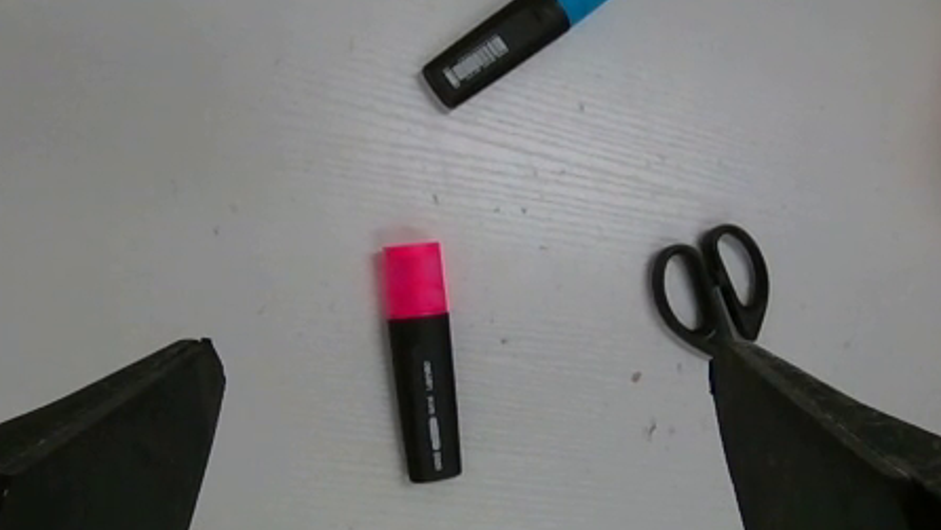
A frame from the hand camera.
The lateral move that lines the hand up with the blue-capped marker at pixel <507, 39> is 11mm to the right.
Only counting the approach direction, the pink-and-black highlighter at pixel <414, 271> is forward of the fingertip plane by 144mm.
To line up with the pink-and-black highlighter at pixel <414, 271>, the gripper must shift left.
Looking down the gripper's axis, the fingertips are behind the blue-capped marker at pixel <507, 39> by 245mm.
